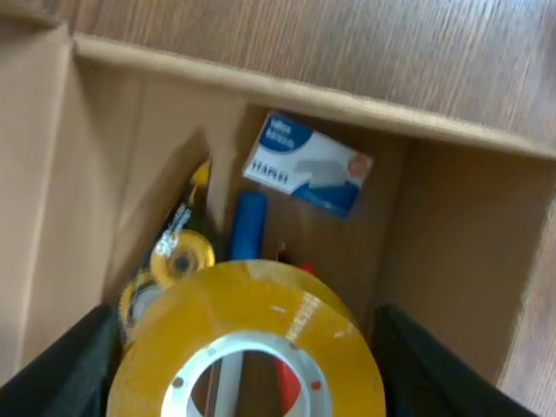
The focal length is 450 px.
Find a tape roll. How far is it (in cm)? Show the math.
Location: (248, 306)
Endpoints: (132, 338), (362, 338)
Size in the image = 362 - 132 = 230 px
Actual size ≈ 4.0 cm
Depth = focal length · actual size / size in the image = 450 · 4.0 / 230 = 7.8 cm
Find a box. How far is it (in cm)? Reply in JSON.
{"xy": [10, 136], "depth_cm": 11.2}
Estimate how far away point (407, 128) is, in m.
0.135
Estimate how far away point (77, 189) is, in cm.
13.8
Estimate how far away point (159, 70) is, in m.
0.107
